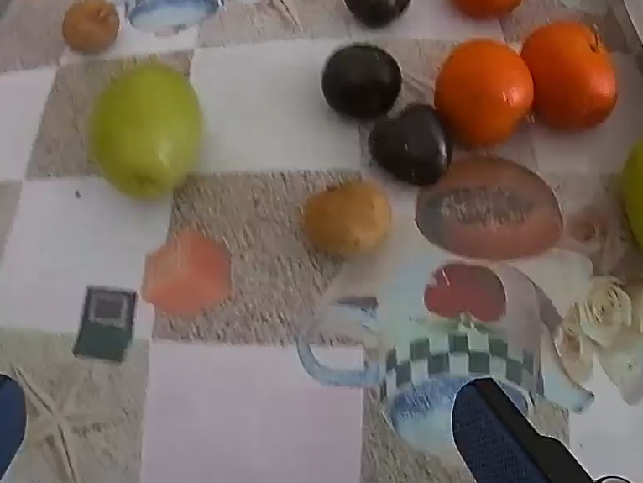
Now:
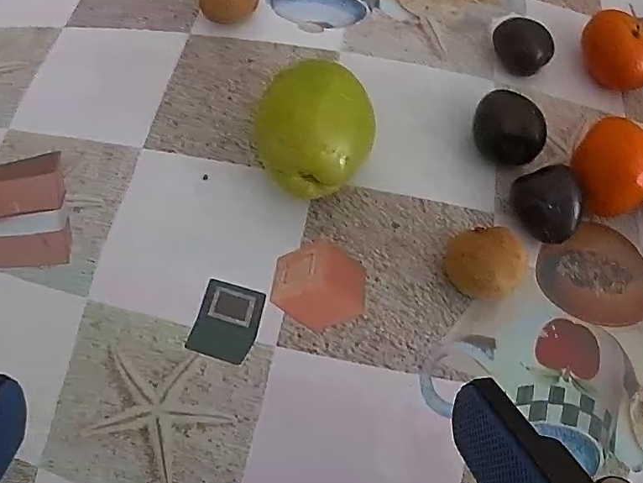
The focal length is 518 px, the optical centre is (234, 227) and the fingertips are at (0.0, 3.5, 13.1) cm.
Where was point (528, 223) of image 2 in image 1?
[393, 170]
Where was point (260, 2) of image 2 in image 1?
[120, 20]
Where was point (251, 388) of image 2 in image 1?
[135, 383]
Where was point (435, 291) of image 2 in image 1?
[303, 259]
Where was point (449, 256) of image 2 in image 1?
[308, 221]
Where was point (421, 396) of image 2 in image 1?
[301, 366]
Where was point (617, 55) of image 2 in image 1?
out of view
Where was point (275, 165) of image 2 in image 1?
[115, 173]
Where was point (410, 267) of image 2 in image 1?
[275, 240]
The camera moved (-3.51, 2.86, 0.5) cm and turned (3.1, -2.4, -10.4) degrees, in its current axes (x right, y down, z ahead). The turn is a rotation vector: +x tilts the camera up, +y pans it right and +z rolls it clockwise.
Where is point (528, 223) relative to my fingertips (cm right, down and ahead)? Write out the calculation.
Same point in image 1: (393, 170)
Lens distortion: too large to triangulate
Depth ~ 15.4 cm
Right of the camera ~ 9.9 cm
Down from the camera ~ -0.1 cm
Offset = (right, down, depth) - fingertips = (9.9, -0.1, 15.4) - (0.0, 3.5, 13.1) = (9.9, -3.6, 2.3) cm
Between the fingers? no
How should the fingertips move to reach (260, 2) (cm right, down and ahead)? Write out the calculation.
Same point in image 1: (120, 20)
Lens distortion: too large to triangulate
Depth ~ 22.1 cm
Right of the camera ~ 1.2 cm
Down from the camera ~ -10.3 cm
Offset = (right, down, depth) - fingertips = (1.2, -10.3, 22.1) - (0.0, 3.5, 13.1) = (1.2, -13.8, 9.0) cm
Between the fingers? no
